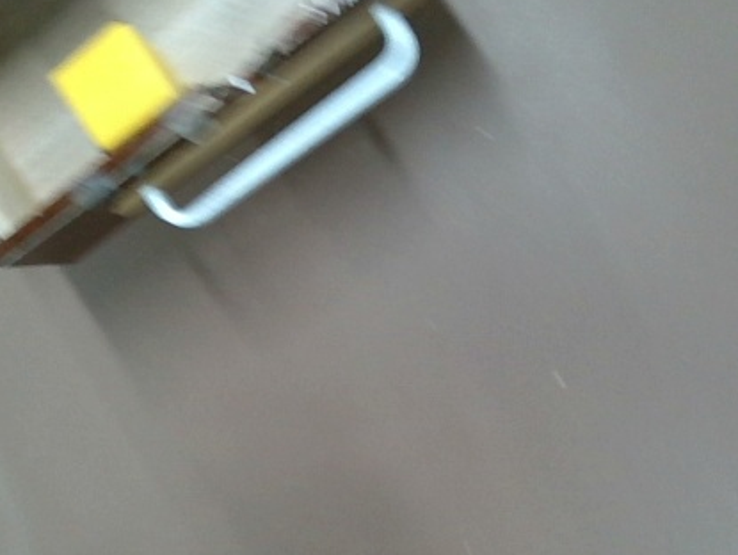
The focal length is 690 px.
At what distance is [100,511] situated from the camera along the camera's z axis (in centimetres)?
54.9

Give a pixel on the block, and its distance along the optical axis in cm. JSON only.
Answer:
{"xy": [112, 80], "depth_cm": 36.9}

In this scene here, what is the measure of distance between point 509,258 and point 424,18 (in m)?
0.188

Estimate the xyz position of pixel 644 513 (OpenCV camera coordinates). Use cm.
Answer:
(20.5, 17.5, 50.0)

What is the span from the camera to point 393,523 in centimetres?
52.1

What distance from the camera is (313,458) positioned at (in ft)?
1.736

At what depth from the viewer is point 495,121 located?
0.516m

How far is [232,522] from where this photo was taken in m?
0.536

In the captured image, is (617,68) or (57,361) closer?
(617,68)

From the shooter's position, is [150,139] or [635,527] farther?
[635,527]

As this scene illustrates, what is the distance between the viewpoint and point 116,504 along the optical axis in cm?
54.8

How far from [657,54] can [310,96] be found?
10.54 inches

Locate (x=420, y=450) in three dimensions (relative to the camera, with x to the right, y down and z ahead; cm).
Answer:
(3.9, 13.3, 52.0)

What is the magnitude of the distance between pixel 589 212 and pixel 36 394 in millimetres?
460

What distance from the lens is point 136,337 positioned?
1.793ft

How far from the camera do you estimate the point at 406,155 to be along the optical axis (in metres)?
0.523

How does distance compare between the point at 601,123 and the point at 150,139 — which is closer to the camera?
the point at 150,139

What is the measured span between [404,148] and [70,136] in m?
0.232
